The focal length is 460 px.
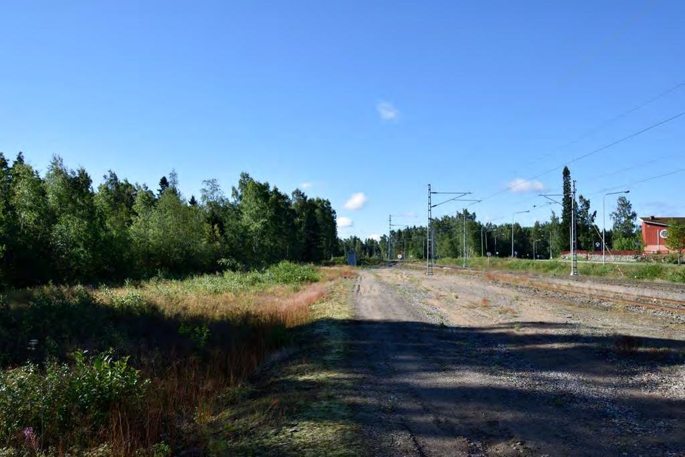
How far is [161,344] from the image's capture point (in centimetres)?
1257

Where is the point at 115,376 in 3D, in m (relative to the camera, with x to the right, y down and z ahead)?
(-3.53, 2.30, 7.11)

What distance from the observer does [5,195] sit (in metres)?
34.7

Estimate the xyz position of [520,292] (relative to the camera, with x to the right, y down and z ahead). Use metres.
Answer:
(10.26, 3.71, 26.39)

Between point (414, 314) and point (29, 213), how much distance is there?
31575 mm

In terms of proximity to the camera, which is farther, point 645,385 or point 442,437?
point 645,385

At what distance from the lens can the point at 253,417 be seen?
6.44m

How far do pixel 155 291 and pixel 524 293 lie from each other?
2130cm

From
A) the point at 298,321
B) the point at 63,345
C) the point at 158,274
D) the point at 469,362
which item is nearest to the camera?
the point at 469,362

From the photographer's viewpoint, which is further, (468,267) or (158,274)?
(468,267)

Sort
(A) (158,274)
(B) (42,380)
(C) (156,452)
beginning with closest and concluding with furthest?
(C) (156,452)
(B) (42,380)
(A) (158,274)

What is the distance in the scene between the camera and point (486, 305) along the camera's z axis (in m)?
19.8

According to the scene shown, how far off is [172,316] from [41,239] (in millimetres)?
24597

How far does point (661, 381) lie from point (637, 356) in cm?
170

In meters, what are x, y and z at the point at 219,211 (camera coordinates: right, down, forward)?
(-20.00, -2.72, 74.44)

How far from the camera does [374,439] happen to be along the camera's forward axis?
550cm

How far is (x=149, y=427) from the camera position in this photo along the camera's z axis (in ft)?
21.2

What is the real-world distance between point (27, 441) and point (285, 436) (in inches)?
132

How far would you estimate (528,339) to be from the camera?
38.2 feet

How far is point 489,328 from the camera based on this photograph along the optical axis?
13.8m

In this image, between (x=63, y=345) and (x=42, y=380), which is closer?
(x=42, y=380)

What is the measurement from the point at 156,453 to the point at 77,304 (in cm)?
1315

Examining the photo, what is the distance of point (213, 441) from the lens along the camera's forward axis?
5.77m
